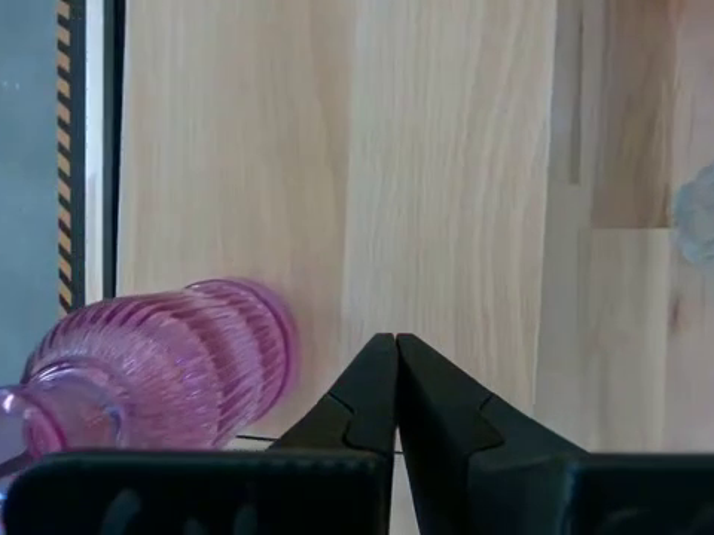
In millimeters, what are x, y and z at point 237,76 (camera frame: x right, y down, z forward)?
(-55, -87, 219)

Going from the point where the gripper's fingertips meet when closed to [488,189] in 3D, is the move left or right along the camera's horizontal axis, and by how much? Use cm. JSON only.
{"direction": "right", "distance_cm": 4.7}

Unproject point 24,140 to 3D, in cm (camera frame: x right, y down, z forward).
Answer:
(-84.8, -32.4, 121.6)

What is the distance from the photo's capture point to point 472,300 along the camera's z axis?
0.690ft

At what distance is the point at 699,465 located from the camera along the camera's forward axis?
0.035m

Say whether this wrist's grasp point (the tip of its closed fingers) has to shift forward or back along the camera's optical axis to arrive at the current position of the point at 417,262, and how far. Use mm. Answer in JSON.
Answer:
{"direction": "forward", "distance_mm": 103}

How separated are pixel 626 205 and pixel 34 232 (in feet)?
4.479

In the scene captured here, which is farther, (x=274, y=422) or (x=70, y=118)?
(x=70, y=118)

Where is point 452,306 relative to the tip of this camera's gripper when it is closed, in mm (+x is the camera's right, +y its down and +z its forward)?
(32, -3, 102)

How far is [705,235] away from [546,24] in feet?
0.369

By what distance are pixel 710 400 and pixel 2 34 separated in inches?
63.23

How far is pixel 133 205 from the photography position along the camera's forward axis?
227mm

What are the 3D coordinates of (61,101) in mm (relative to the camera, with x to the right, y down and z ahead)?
(-743, -417, 1201)

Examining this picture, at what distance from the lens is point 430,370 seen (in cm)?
8.4

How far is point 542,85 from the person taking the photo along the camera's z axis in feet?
0.668

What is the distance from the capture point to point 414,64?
210 mm

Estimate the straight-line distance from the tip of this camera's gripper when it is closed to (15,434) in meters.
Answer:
0.094

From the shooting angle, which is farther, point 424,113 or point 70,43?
point 70,43

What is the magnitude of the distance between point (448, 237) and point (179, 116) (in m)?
0.135

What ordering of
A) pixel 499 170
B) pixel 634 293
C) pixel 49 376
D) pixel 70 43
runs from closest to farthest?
1. pixel 49 376
2. pixel 499 170
3. pixel 634 293
4. pixel 70 43

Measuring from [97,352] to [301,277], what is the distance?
3.86 inches

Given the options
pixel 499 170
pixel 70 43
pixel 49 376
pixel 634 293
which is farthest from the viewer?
pixel 70 43

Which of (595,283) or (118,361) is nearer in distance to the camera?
(118,361)

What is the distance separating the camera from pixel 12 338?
122.4cm

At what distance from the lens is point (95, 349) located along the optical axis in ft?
0.445

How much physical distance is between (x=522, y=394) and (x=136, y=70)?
0.230 meters

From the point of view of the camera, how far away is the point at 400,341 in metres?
0.101
